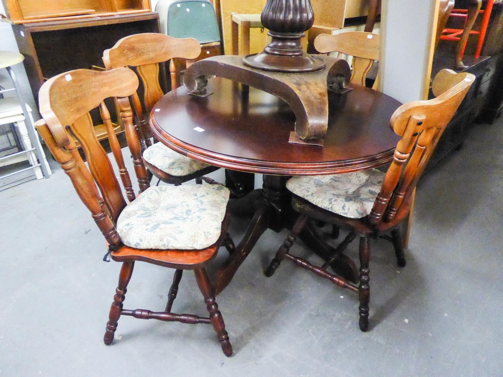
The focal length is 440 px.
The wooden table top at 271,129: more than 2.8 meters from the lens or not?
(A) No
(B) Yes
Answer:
A
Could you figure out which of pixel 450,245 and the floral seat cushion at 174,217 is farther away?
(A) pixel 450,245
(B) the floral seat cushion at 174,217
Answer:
A
